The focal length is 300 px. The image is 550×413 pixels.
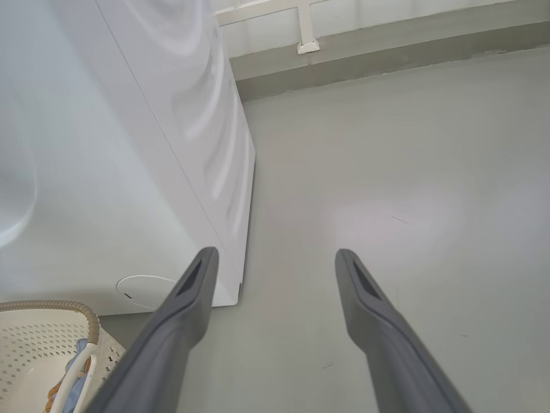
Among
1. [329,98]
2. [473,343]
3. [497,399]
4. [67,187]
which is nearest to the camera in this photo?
[67,187]

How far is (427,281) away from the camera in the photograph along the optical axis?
0.412 meters

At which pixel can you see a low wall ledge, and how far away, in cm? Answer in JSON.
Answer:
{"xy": [423, 46], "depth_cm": 81.7}

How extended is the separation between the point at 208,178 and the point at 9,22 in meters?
0.236

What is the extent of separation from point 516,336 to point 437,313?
0.279 ft

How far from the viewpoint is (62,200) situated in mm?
273

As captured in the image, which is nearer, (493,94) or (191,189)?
(191,189)

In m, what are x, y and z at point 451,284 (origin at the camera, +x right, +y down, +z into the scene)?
(0.240, 0.106, 0.402)

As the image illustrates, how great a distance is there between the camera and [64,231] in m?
0.306

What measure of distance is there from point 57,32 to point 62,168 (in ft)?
0.382

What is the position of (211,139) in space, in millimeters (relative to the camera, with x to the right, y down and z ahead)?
(-88, -93, 405)

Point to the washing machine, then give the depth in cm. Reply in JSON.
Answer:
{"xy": [122, 141], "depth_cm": 22.6}

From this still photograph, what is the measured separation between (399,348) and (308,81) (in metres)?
0.917

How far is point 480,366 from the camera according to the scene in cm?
32.8

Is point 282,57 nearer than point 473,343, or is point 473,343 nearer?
point 473,343

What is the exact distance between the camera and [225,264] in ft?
1.299

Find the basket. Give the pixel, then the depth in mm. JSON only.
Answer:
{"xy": [20, 305], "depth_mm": 367}

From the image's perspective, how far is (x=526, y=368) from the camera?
317 millimetres

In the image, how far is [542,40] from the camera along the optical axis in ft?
2.573

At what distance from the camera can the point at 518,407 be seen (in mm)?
294
